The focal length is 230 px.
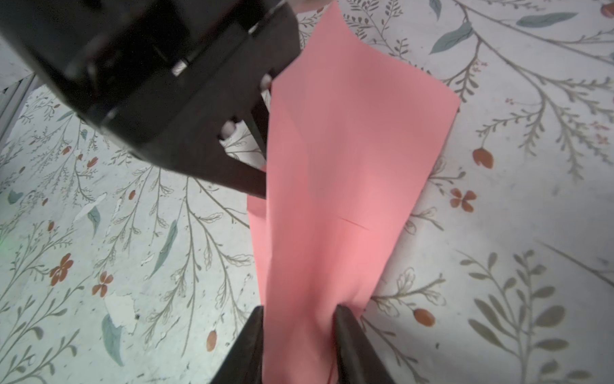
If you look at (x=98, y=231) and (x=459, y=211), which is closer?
(x=459, y=211)

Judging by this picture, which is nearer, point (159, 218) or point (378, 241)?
point (378, 241)

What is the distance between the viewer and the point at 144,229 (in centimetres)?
15.5

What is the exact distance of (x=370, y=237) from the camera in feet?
0.367

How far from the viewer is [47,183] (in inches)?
8.38

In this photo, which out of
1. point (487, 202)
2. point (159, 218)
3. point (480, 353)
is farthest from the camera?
point (159, 218)

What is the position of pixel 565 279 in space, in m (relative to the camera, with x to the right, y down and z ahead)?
(0.100, 0.032, 0.090)

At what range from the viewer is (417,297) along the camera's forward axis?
0.099 m

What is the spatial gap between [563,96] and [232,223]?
0.197 meters

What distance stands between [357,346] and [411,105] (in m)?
0.122

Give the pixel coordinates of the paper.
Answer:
(348, 168)

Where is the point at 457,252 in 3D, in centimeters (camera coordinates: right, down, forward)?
(6.7, 2.5, 10.3)

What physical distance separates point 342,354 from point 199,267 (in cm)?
9.2

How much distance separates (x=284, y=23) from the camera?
0.074 m

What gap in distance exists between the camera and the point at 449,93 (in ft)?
0.461

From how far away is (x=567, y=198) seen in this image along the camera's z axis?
102 millimetres

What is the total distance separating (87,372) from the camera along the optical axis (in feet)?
0.392

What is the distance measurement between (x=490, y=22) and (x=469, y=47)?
2.9cm
